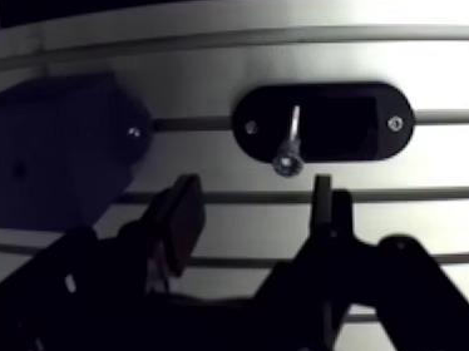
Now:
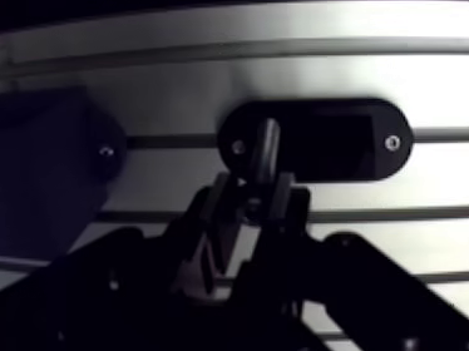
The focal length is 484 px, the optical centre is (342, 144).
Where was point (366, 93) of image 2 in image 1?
[371, 77]
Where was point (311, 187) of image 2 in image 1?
[322, 167]
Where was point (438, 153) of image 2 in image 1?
[440, 134]
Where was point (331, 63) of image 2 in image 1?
[338, 49]
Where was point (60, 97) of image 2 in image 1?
[89, 80]
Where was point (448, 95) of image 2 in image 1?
[448, 79]
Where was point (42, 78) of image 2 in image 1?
[70, 65]
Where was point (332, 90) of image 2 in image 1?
[341, 75]
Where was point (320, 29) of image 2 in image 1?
[328, 17]
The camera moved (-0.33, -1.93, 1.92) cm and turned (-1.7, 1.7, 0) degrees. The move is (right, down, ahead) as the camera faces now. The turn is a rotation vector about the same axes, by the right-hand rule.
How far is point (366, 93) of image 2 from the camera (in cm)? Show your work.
Match in image 1: (371, 77)
Lens distortion: small
With the camera's turn undone = (371, 77) rotated by (1.7, -1.7, 0) degrees = (357, 62)
Disparity in y = 62 - 93 = -31 px
Pixels from centre = 62 - 144 = -82 px
Depth = (focal length * move down - pixels from centre * move ahead) / disparity = (484 * (-1.93) - (-82) * 1.92) / (-31) = (-934.12 - (-157.44)) / (-31) = -776.68 / (-31) = 25.1 cm
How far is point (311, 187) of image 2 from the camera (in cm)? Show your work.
Match in image 1: (322, 167)
Lens distortion: small
With the camera's turn undone = (322, 167) rotated by (1.7, -1.7, 0) degrees = (308, 153)
Disparity in y = 153 - 187 = -34 px
Pixels from centre = 153 - 144 = 9 px
Depth = (focal length * move down - pixels from centre * move ahead) / disparity = (484 * (-1.93) - 9 * 1.92) / (-34) = (-934.12 - 17.28) / (-34) = -951.4 / (-34) = 28.0 cm
